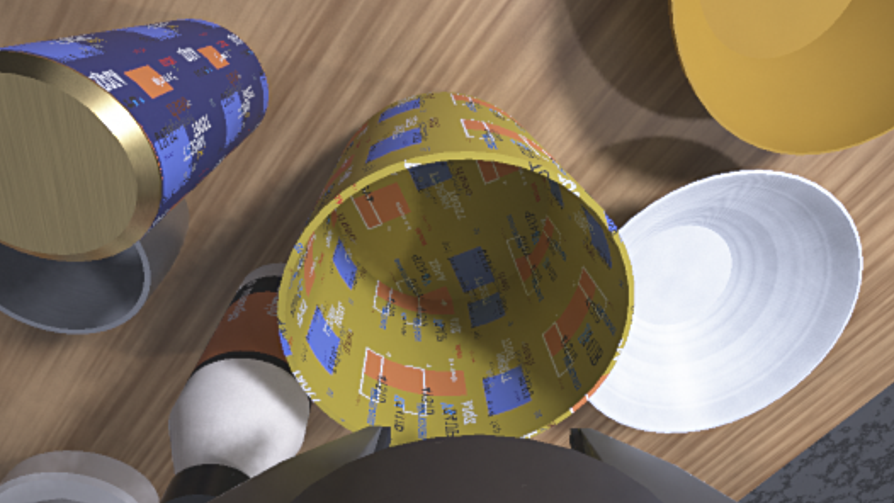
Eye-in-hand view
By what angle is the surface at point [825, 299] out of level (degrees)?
roughly 47°

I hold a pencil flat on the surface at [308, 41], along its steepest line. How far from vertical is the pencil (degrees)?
roughly 90°

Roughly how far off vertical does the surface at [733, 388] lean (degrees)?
roughly 43°

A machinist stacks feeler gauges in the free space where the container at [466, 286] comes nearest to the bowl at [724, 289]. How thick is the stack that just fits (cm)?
roughly 0.9 cm

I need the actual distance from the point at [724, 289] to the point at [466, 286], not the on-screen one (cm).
roughly 16.4 cm

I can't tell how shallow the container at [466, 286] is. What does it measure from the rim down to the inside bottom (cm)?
roughly 11.3 cm

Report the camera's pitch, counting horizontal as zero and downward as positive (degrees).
roughly 64°

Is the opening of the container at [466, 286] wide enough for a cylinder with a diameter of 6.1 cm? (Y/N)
Y

